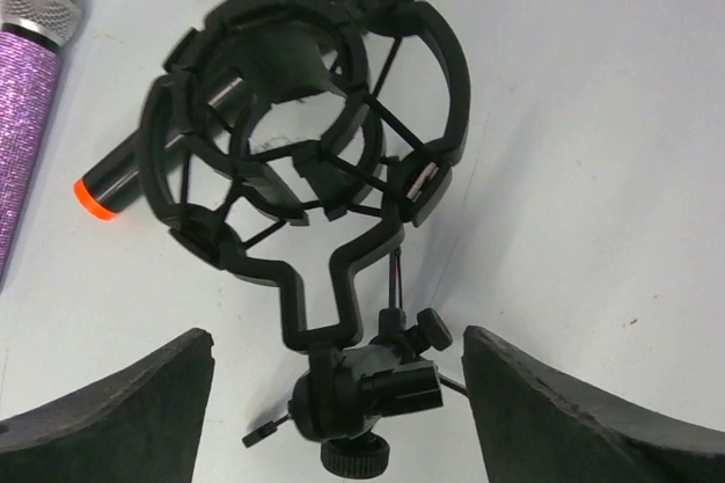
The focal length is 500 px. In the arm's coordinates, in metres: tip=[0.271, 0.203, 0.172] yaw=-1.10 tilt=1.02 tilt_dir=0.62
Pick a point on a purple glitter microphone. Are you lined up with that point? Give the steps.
Purple glitter microphone: pixel (36, 31)
Going straight down, the gripper lands at: (337, 337)
Error right in the image ≈ -0.236 m
Error up in the image ≈ 0.203 m
Image right, in the arm's axes = (cos(yaw), sin(yaw)) = (cos(-1.10), sin(-1.10)) = (0.454, -0.891)
Image up, in the arm's axes = (-sin(yaw), cos(yaw)) = (0.891, 0.454)
Move = error right · image right + error up · image up = -0.236 · (0.454, -0.891) + 0.203 · (0.891, 0.454) = (0.074, 0.302) m
Target = tip + move = (0.271, 0.203) + (0.074, 0.302) = (0.345, 0.505) m
Distance to move = √(0.074² + 0.302²) = 0.311 m
Lined up (within 0.02 m)? 0.311 ≥ 0.02, so no
